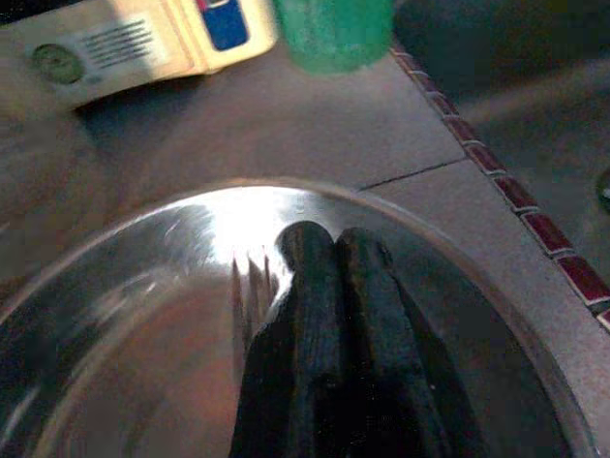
Let me know the depth of the tiled counter at (314, 122). Use centimeters.
19.6

which is nearer, the shiny steel plate at (139, 316) or the blue label at (225, 24)
shiny steel plate

Find the distance between the green soap bottle at (333, 31) and the camera. Use centimeters.
19.9

Find the distance between point (509, 321) and the camera. Use centimeters.
11.2

hey which is further back, point (441, 288) or point (92, 12)
point (92, 12)

